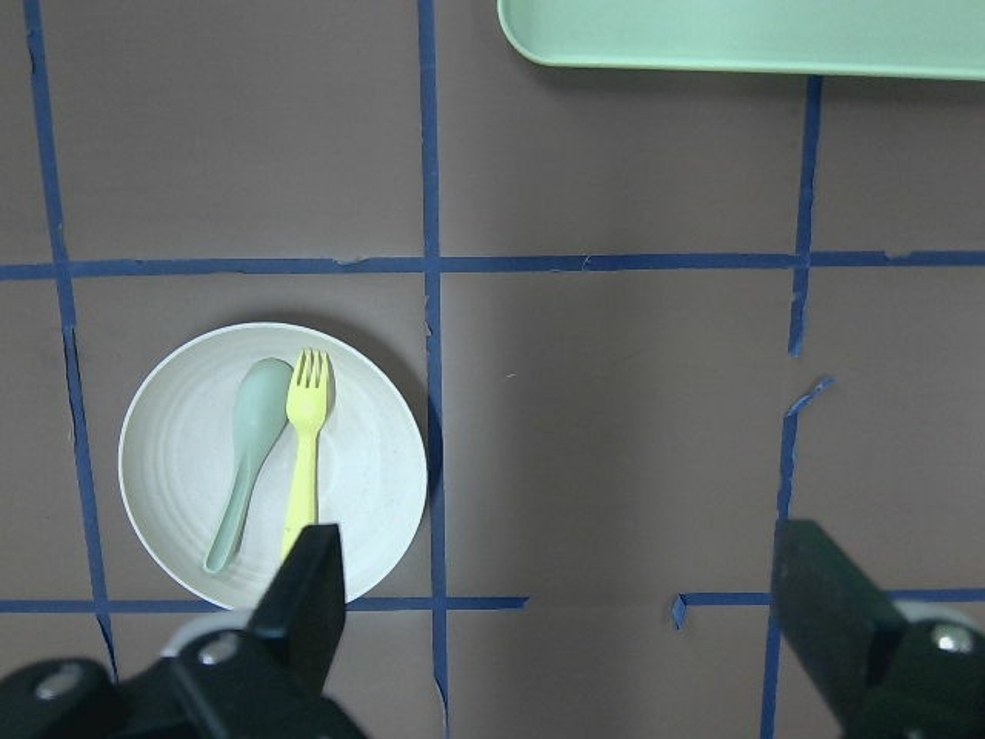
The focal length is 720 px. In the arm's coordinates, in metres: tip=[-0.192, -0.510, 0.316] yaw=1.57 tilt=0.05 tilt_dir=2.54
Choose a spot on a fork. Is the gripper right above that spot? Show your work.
Fork: at (313, 381)
Spot straight below the gripper: (520, 345)
Error right in the picture ≈ -0.135 m
Error up in the picture ≈ -0.019 m
Picture right, in the arm's axes = (cos(yaw), sin(yaw)) = (cos(1.57), sin(1.57)) = (0.001, 1.000)
Picture up, in the arm's axes = (-sin(yaw), cos(yaw)) = (-1.000, 0.001)
Move = error right * picture right + error up * picture up = -0.135 * (0.001, 1.000) + (-0.019) * (-1.000, 0.001) = (0.019, -0.135) m
Goal = tip + move = (-0.192, -0.510) + (0.019, -0.135) = (-0.173, -0.645) m
Length of the move = sqrt(0.019^2 + (-0.135)^2) = 0.136 m
Lined up (within 0.02 m)? 0.136 >= 0.02, so no
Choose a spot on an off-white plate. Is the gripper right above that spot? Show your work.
Off-white plate: at (176, 438)
Spot straight below the gripper: (520, 345)
Error right in the picture ≈ -0.231 m
Error up in the picture ≈ -0.057 m
Picture right, in the arm's axes = (cos(yaw), sin(yaw)) = (cos(1.57), sin(1.57)) = (0.001, 1.000)
Picture up, in the arm's axes = (-sin(yaw), cos(yaw)) = (-1.000, 0.001)
Move = error right * picture right + error up * picture up = -0.231 * (0.001, 1.000) + (-0.057) * (-1.000, 0.001) = (0.057, -0.231) m
Goal = tip + move = (-0.192, -0.510) + (0.057, -0.231) = (-0.135, -0.741) m
Length of the move = sqrt(0.057^2 + (-0.231)^2) = 0.238 m
Lined up (within 0.02 m)? 0.238 >= 0.02, so no
